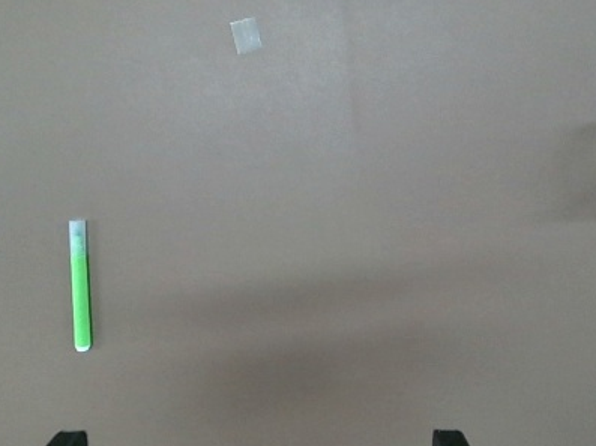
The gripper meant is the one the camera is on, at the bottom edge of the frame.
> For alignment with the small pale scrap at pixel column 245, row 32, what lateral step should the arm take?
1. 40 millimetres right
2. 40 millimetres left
2
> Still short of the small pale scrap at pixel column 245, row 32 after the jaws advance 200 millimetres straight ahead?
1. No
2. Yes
2
